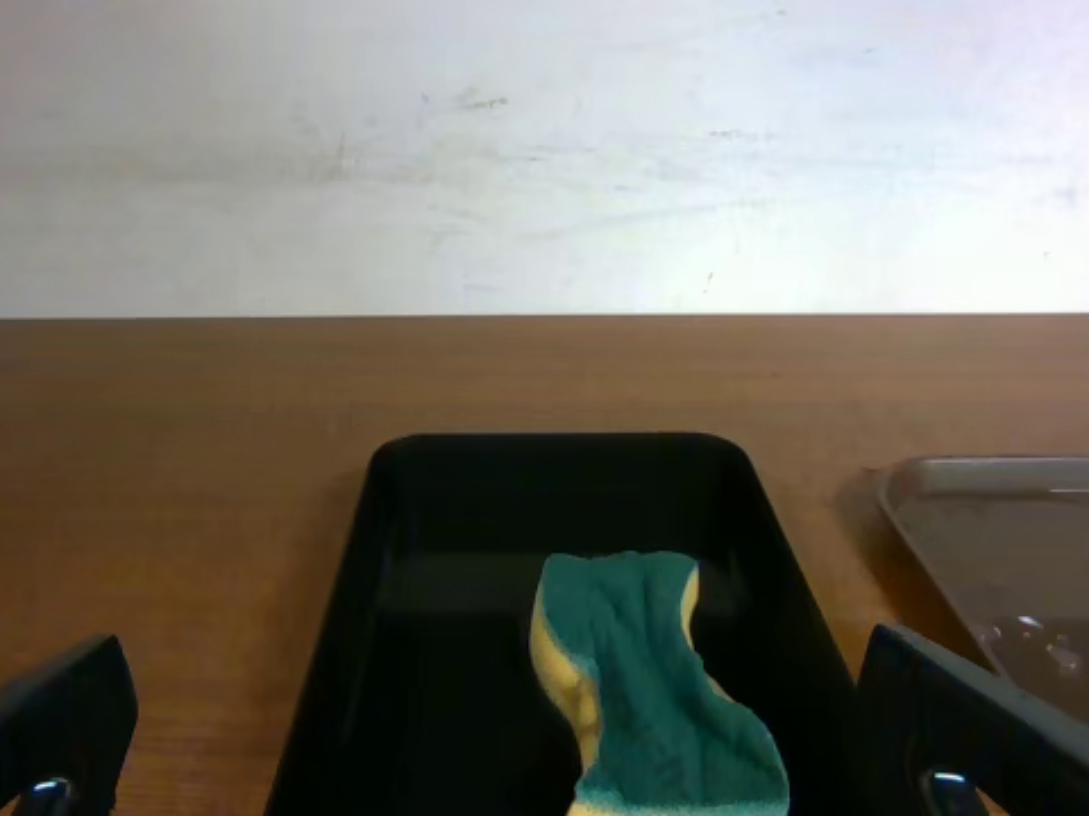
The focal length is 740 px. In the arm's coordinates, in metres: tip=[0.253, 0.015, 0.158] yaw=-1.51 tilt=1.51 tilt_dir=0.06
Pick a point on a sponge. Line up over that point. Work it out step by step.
Sponge: pixel (677, 749)
Spot straight below the gripper: below the picture
Error right in the picture ~ 0.055 m
Error up in the picture ~ 0.083 m
Picture right, in the arm's axes = (cos(yaw), sin(yaw)) = (cos(-1.51), sin(-1.51)) = (0.061, -0.998)
Picture up, in the arm's axes = (-sin(yaw), cos(yaw)) = (0.998, 0.061)
Move = error right * picture right + error up * picture up = 0.055 * (0.061, -0.998) + 0.083 * (0.998, 0.061) = (0.086, -0.050) m
Target = tip + move = (0.253, 0.015) + (0.086, -0.050) = (0.339, -0.035) m
Distance to move = sqrt(0.086**2 + (-0.050)**2) = 0.099 m
Lined up already (within 0.02 m)? 0.099 >= 0.02, so no
